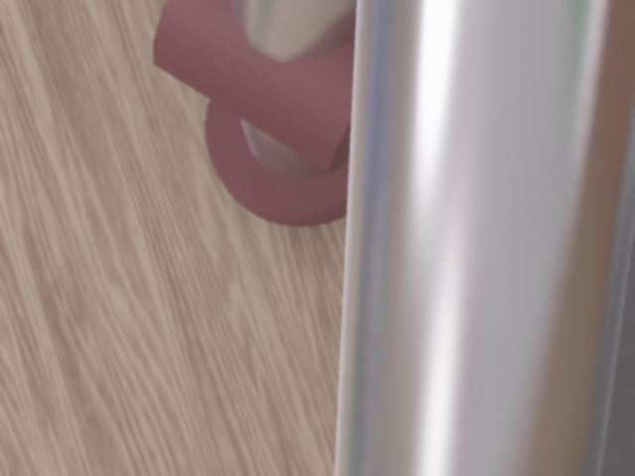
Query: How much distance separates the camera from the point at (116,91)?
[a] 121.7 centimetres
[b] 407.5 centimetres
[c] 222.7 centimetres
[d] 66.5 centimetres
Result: d
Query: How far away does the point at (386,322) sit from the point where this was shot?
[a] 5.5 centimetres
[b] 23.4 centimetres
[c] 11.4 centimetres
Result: b
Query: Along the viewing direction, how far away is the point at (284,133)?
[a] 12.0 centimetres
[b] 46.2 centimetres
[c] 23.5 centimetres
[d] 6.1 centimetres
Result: b
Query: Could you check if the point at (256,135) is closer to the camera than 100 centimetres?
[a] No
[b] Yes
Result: b
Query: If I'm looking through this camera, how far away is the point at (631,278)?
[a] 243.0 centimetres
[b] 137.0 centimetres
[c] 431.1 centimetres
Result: b
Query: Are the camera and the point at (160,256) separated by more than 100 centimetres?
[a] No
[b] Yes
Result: a
